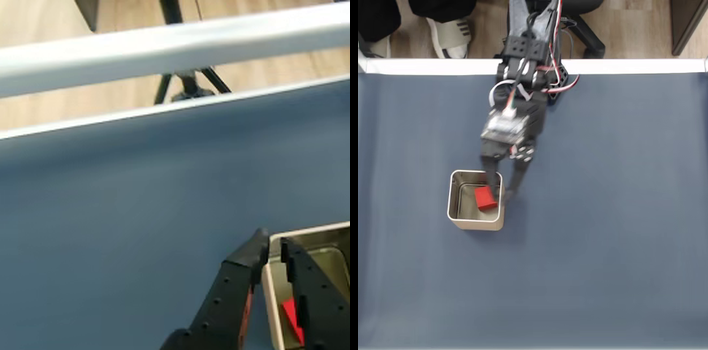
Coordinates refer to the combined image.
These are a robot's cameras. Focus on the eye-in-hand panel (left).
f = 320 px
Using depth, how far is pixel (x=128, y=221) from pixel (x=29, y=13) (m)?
Estimated: 1.782 m.
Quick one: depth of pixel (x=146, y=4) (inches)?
That's 69.7 in.
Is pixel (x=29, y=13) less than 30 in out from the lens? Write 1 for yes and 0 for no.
0
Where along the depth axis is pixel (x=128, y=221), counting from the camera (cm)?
Looks like 35.0 cm.
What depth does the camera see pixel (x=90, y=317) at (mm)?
313 mm.
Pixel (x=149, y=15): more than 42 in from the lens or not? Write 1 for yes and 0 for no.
1
